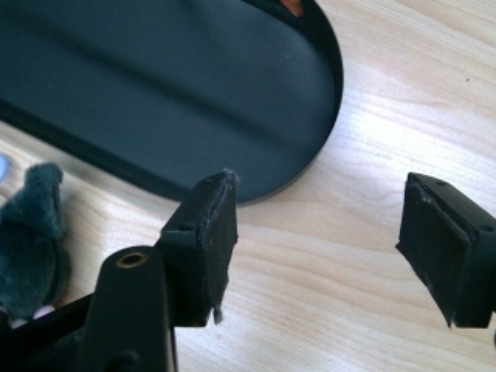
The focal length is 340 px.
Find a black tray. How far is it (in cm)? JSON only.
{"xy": [180, 89], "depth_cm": 22.3}
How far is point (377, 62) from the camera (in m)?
0.23
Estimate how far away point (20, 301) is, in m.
0.17
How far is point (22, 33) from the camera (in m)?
0.23
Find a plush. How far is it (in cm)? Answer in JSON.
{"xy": [16, 254], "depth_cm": 17.4}
